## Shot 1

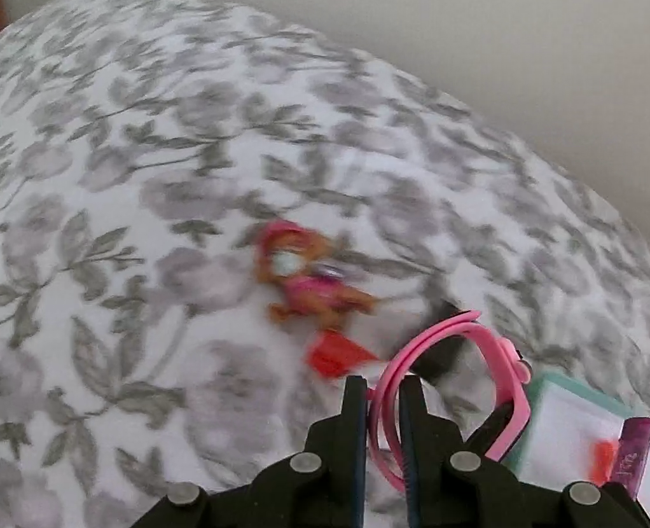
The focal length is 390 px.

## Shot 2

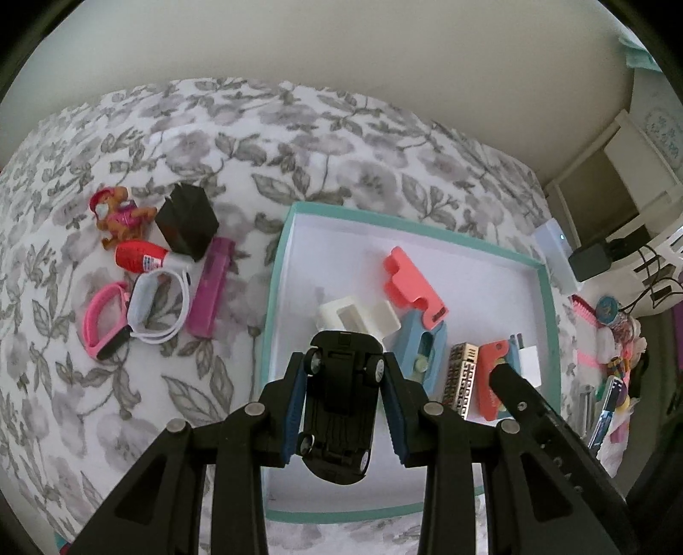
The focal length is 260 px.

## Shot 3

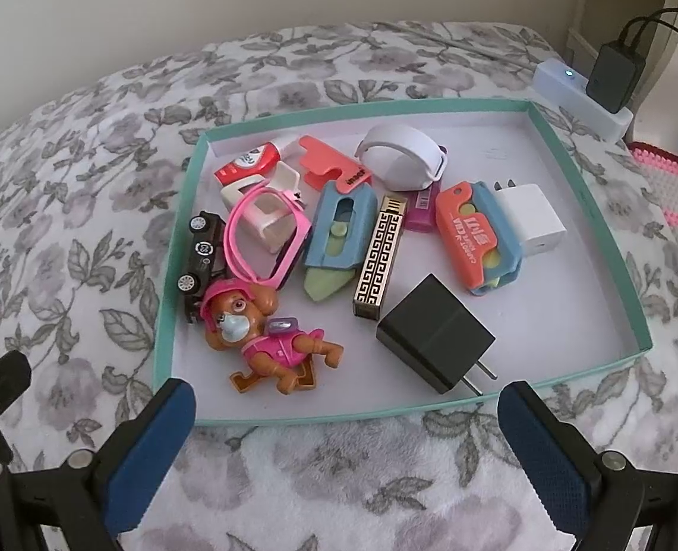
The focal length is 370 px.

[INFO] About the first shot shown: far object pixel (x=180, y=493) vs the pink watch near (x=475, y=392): The pink watch near (x=475, y=392)
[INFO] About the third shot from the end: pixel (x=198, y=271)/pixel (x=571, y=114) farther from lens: Pixel (x=571, y=114)
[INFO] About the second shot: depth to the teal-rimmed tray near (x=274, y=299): 6.8 in
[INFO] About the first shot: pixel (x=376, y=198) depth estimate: 12.0 in
